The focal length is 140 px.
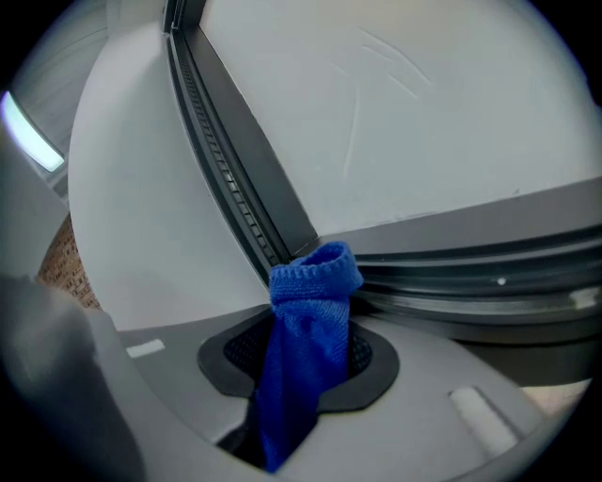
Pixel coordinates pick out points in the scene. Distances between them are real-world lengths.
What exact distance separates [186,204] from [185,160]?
0.292 ft

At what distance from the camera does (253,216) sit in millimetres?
171

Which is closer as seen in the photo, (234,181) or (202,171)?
(234,181)

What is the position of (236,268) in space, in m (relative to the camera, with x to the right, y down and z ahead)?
(-0.115, 0.056, 0.241)

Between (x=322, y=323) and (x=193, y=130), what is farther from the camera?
(x=193, y=130)

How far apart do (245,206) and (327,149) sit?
4.54 inches

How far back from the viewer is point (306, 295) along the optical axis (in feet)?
0.24

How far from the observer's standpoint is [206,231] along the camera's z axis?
0.723 ft

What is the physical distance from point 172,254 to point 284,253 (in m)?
0.20

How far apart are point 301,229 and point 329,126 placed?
0.13m

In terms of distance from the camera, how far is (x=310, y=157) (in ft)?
0.49

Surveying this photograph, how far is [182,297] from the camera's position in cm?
19.6

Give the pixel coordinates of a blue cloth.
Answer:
(310, 329)

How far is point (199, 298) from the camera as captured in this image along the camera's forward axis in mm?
209

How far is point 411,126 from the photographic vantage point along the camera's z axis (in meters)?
0.07

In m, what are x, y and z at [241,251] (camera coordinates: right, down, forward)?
(-0.107, 0.025, 0.246)

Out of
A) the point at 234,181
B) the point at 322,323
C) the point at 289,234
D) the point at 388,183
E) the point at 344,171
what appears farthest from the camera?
the point at 289,234

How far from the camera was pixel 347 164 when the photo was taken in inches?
4.86
